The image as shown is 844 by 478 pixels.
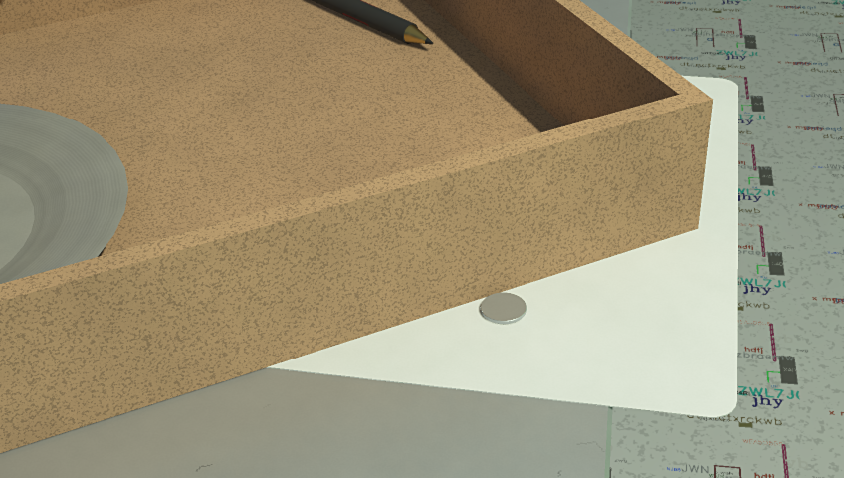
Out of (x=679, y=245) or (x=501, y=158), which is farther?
(x=679, y=245)

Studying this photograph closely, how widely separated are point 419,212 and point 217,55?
297 millimetres

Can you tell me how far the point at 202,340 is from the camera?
0.554 m

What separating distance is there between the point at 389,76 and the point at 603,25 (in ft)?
0.527

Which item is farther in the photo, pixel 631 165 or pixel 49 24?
pixel 49 24

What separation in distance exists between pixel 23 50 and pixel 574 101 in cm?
36.3

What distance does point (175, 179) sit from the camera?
2.298 feet

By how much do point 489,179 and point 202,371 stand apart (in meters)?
0.152

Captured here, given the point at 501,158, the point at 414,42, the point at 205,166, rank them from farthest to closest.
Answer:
the point at 414,42 > the point at 205,166 > the point at 501,158

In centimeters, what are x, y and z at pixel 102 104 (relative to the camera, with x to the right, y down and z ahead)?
(-19.1, -8.0, 77.0)

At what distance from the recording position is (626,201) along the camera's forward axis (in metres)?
0.622

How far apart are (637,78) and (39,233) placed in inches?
12.23

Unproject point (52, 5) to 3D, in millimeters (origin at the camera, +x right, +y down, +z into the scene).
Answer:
(-244, -154, 854)

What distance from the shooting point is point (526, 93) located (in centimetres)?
76.5

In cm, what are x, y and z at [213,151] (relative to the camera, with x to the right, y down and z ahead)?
(-11.7, -4.9, 72.3)

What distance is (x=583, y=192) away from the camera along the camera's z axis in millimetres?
606

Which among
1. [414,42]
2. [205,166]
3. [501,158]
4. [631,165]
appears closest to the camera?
[501,158]

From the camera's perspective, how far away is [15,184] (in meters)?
0.694

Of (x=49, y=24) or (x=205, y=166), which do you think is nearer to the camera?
(x=205, y=166)

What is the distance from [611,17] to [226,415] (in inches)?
16.71

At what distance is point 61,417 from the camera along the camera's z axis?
1.783 feet

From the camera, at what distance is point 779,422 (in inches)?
62.61

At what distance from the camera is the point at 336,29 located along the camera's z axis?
0.841 meters
